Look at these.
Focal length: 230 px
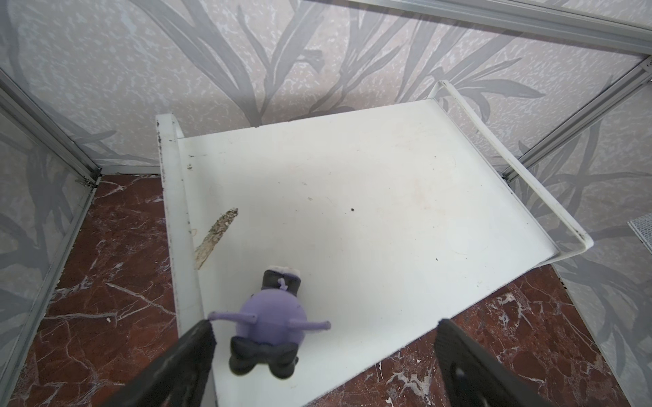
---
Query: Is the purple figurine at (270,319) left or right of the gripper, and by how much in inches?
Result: 1.0 to the left
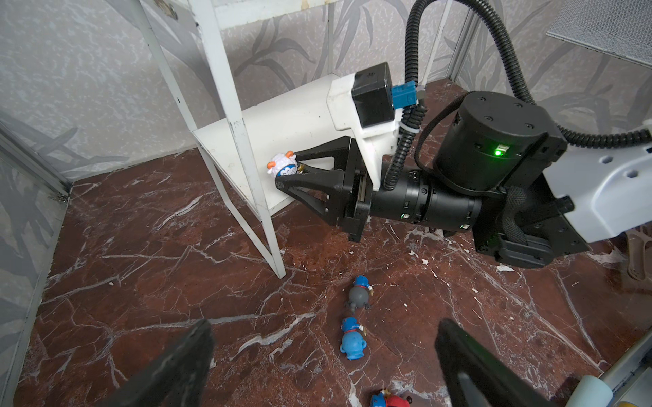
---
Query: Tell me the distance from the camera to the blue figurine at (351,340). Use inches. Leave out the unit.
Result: 12.0
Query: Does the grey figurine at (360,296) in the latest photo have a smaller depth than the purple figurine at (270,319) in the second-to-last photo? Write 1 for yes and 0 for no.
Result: 0
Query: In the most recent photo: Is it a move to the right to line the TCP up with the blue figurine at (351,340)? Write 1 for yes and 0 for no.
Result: 1
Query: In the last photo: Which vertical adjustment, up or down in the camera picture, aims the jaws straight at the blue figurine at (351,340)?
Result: down
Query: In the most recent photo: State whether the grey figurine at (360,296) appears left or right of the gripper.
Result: right
